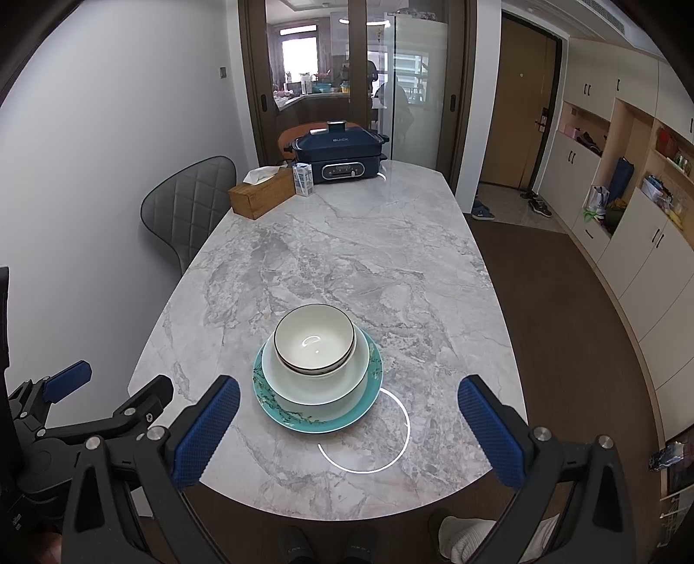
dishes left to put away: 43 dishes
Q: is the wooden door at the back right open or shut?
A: it's shut.
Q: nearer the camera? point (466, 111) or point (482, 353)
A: point (482, 353)
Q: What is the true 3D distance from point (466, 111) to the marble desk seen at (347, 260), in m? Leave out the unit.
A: 1.734
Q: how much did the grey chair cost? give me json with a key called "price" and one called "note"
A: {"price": null, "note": "can't tell the chair's price from a photo"}
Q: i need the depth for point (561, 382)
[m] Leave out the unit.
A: 1.119
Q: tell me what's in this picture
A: a marble-look table with dishes stacked near the front and a dark blue cooker, a tissue box and a grey chair toward the back, seen from between some gripper jaws in a home.
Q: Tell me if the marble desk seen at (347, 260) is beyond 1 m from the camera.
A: no
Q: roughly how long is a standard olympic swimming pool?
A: it's 50 metres long.
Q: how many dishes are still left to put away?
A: there are 43 dishes left to put away.
